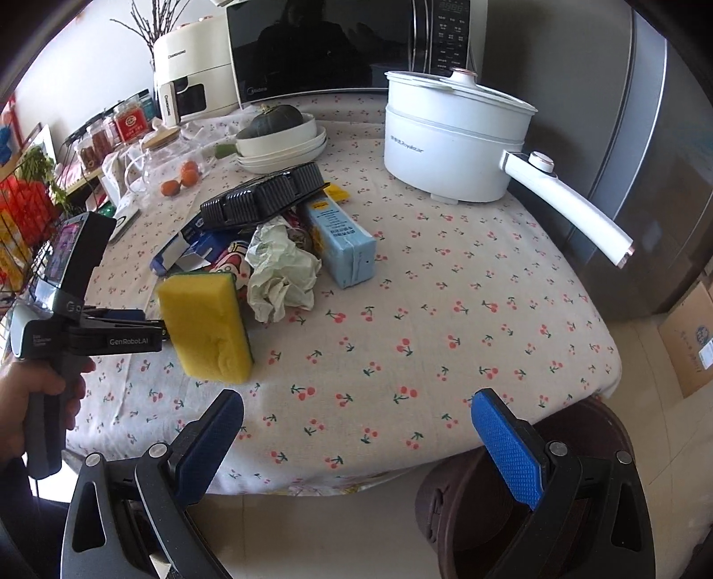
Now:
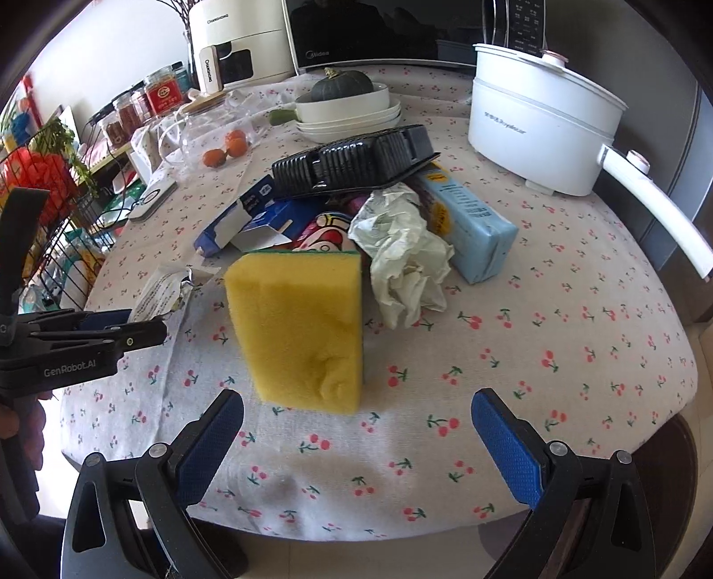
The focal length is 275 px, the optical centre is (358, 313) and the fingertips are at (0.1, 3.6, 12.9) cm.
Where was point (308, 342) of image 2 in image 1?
[204, 332]
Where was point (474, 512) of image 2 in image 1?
[325, 462]
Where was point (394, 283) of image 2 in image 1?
[263, 291]
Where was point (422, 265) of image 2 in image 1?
[286, 277]
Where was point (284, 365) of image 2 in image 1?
[195, 349]
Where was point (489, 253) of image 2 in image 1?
[349, 263]
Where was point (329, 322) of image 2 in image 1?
[213, 318]
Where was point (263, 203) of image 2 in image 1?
[198, 233]
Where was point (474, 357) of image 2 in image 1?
[334, 344]
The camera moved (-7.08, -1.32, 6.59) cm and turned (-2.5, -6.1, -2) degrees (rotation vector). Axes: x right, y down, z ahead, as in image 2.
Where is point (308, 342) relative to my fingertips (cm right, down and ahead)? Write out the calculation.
Match in image 1: (204, 332)
Lens distortion: too large to triangulate
Depth ≈ 12.4 cm
Right of the camera = (x - centre x) * depth / focal length = (308 - 358) * 12.4 / 275 = -2.3 cm
Down from the camera = (y - centre y) * depth / focal length = (342 - 313) * 12.4 / 275 = 1.3 cm
Offset = (right, down, depth) - fingertips = (-2.3, 1.3, 12.4) - (0.1, 3.6, 12.9) = (-2.4, -2.3, -0.5) cm
If I closed now, would that point be between the fingertips? no
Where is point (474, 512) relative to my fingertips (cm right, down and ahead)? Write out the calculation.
Match in image 1: (325, 462)
Lens distortion: too large to triangulate
Depth ≈ 11.0 cm
Right of the camera ≈ 6.3 cm
Down from the camera ≈ 10.8 cm
Offset = (right, down, depth) - fingertips = (6.3, 10.8, 11.0) - (0.1, 3.6, 12.9) = (6.2, 7.2, -1.9) cm
If I closed now, would that point be between the fingertips? no
